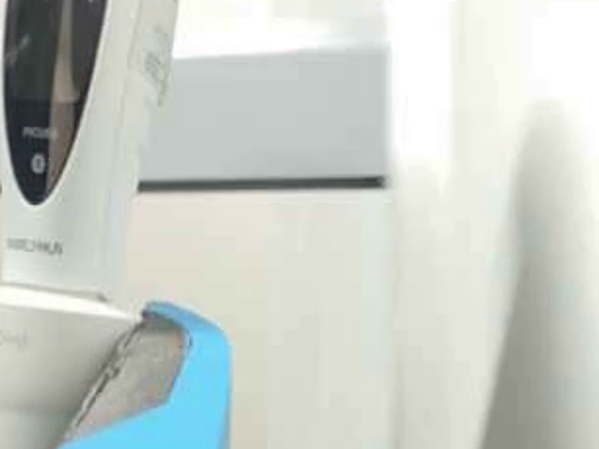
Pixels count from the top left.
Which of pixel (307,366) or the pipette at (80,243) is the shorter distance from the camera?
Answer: The pipette at (80,243).
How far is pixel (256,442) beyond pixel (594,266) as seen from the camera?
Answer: 82.6 cm.
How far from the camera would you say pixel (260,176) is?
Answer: 24.8 cm.
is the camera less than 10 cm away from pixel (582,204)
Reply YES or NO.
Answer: NO.
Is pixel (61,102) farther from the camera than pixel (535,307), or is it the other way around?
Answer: Pixel (535,307).
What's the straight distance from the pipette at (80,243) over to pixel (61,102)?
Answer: 2.1 cm.
